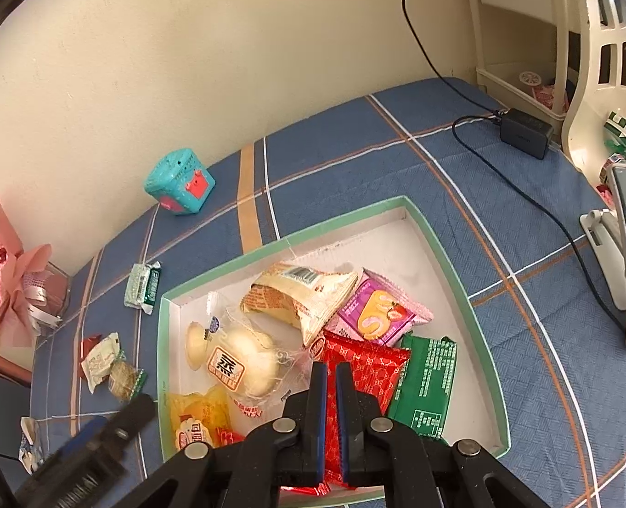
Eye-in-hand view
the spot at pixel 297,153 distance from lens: 15.3 inches
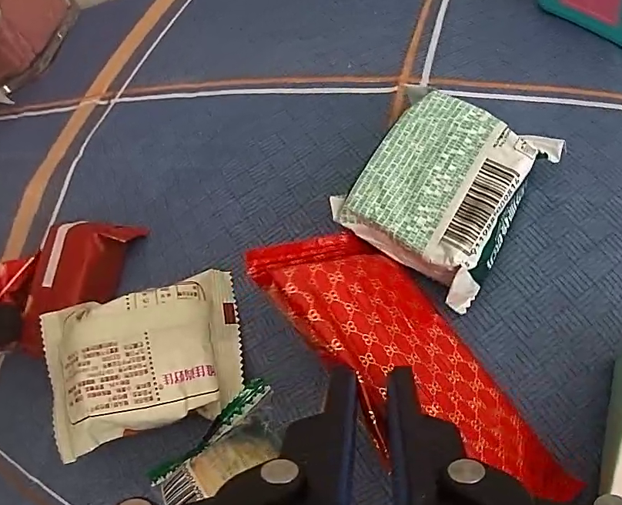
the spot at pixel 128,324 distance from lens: 6.7 inches
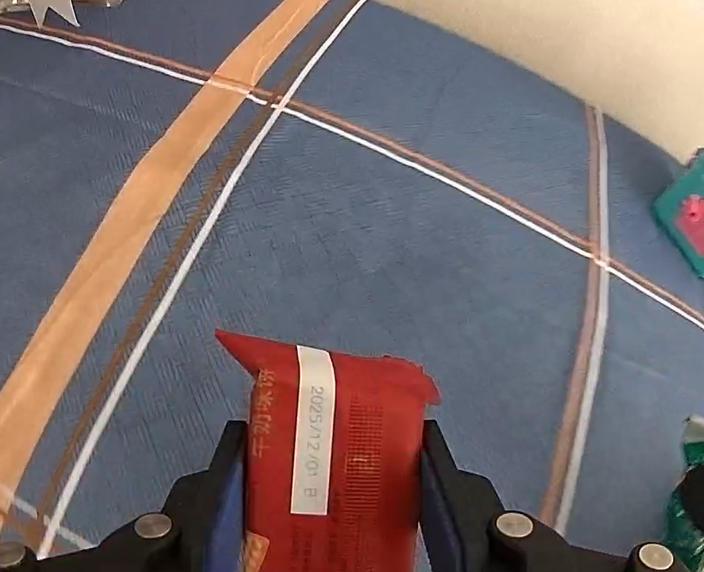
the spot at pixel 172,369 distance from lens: 7.0 inches
